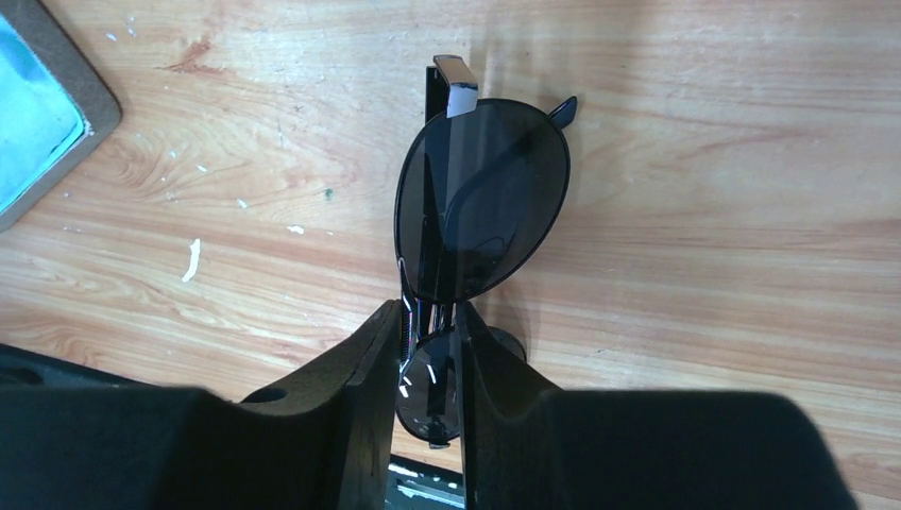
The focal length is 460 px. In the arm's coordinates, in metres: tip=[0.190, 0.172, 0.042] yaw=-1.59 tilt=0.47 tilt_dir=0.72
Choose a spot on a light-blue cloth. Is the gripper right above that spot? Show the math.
Light-blue cloth: pixel (41, 121)
Going straight down, the gripper lands at: (428, 312)
Offset right in the image ≈ -0.183 m
Offset up in the image ≈ 0.042 m
Image right, in the arm's axes = (cos(yaw), sin(yaw)) = (cos(-1.59), sin(-1.59)) = (-0.019, -1.000)
Image up, in the arm's axes = (-sin(yaw), cos(yaw)) = (1.000, -0.019)
Move = offset right × image right + offset up × image up = -0.183 × (-0.019, -1.000) + 0.042 × (1.000, -0.019) = (0.045, 0.182) m
Target = tip + move = (0.190, 0.172) + (0.045, 0.182) = (0.235, 0.354) m
Distance to move = √(0.045² + 0.182²) = 0.187 m
Lined up (within 0.02 m)? 0.187 ≥ 0.02, so no
